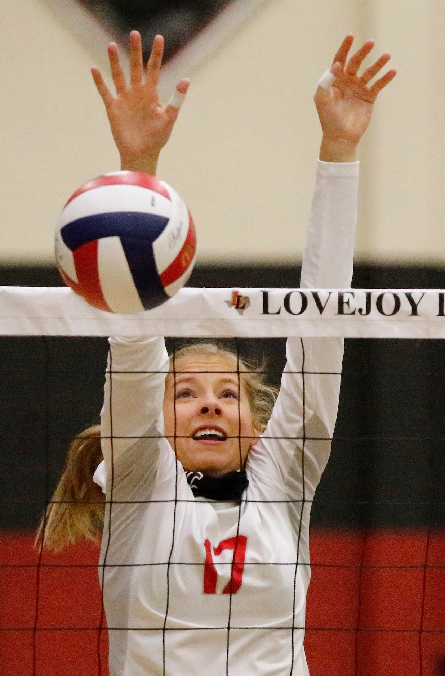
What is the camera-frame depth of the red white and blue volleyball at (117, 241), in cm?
755.3
